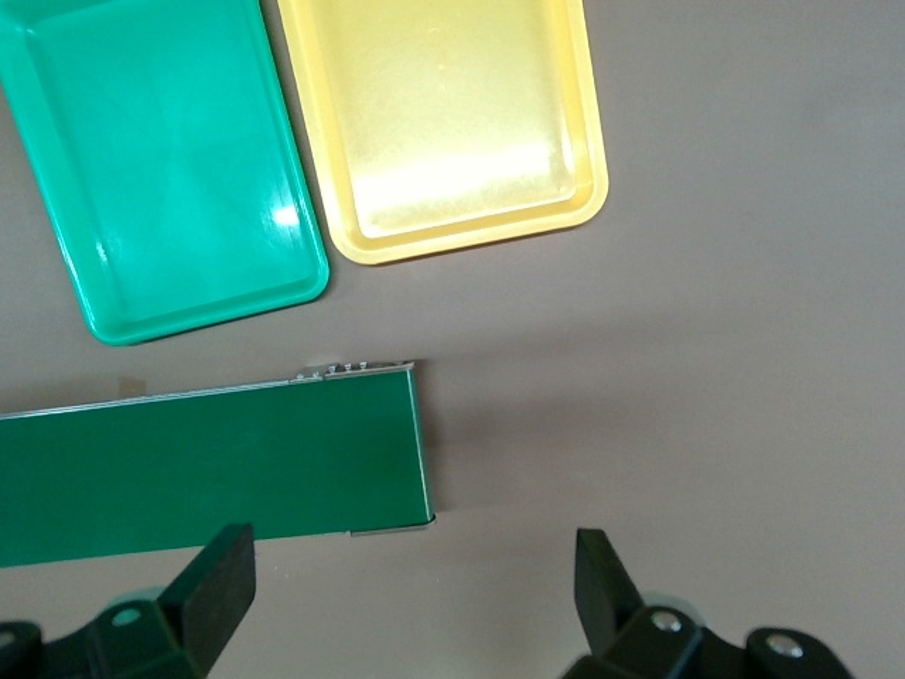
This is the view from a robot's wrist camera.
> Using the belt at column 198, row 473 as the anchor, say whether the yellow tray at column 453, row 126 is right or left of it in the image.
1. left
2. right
2.
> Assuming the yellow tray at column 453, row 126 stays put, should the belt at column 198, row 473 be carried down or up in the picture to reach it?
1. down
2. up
2.
